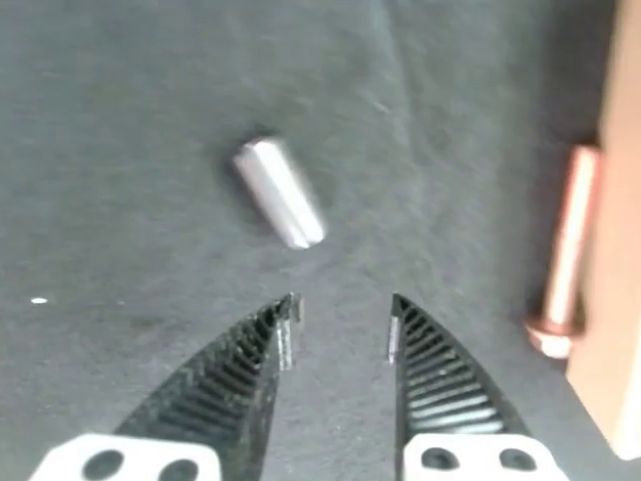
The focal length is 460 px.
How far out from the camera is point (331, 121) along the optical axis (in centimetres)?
17.1

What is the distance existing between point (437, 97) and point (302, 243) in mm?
76

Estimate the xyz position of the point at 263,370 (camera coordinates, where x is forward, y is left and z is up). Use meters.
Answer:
(0.101, 0.012, -0.028)

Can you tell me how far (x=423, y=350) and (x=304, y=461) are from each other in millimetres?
160

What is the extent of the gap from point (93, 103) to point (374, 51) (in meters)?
0.10

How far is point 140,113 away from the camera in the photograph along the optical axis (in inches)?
6.41

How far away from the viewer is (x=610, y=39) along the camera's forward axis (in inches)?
6.69

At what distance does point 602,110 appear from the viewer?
0.594ft

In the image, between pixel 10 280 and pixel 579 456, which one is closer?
pixel 10 280

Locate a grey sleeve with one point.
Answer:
[280,191]

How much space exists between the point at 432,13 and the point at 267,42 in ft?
0.19

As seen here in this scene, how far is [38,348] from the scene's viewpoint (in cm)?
19.7

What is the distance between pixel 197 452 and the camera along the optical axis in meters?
0.07

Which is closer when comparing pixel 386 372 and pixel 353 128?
pixel 353 128

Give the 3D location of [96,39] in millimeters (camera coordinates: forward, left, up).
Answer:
(153, 74, 66)

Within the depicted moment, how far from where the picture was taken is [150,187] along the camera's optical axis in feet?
0.56

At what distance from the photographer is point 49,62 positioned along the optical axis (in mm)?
154

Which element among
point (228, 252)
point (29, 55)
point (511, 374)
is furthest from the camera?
point (511, 374)

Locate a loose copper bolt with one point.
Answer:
(563, 247)
